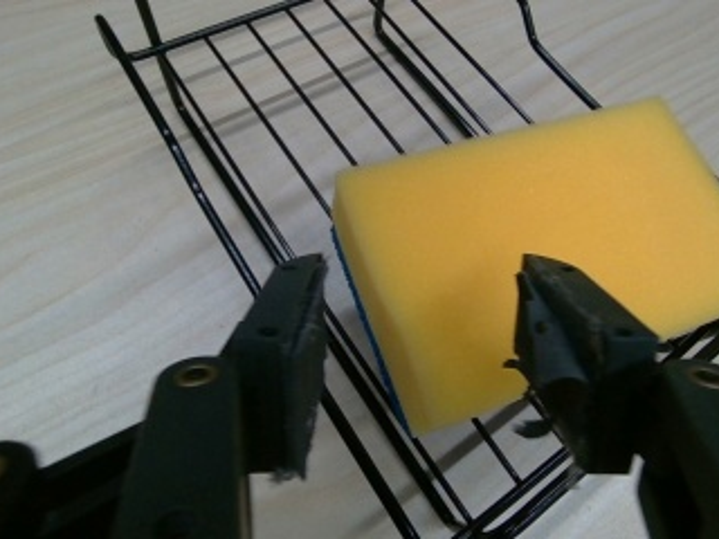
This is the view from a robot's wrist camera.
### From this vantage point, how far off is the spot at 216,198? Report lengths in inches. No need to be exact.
Approximately 8 inches.

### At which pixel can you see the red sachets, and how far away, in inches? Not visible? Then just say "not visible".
not visible

